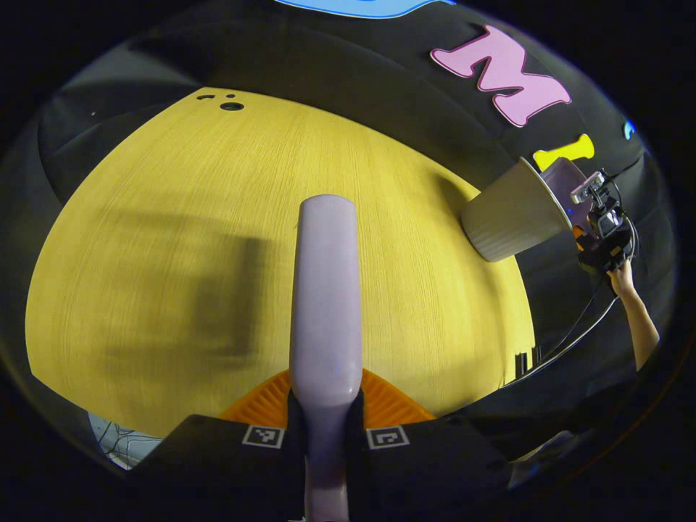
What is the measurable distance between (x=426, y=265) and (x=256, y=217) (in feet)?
0.964

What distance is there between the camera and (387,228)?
1.272 feet

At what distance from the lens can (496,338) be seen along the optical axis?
16.97 inches

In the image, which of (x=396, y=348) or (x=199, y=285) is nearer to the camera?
(x=199, y=285)

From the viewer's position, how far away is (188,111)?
0.301 metres

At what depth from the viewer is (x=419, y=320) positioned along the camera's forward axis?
332 mm

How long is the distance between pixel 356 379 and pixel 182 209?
282 millimetres

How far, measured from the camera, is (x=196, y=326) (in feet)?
0.609

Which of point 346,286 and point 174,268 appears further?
point 174,268

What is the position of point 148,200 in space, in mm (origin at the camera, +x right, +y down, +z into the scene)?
(-252, -92, 206)

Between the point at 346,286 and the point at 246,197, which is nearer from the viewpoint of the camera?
the point at 346,286

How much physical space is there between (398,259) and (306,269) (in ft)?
0.876

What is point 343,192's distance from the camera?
0.376 meters

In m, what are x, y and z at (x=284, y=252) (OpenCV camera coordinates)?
(-0.077, -0.012, 0.274)

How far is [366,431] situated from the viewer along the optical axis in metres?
0.066

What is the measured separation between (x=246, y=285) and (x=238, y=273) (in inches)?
0.71

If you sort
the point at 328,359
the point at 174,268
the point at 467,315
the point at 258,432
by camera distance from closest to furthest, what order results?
the point at 258,432
the point at 328,359
the point at 174,268
the point at 467,315

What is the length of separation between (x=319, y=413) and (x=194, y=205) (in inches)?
11.28

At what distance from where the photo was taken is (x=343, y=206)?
0.465 feet

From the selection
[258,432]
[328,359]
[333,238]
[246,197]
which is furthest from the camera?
[246,197]

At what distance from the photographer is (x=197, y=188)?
0.819ft

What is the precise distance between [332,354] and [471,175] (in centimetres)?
84.8

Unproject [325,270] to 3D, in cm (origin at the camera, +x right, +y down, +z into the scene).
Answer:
(-1.2, 0.5, 12.0)
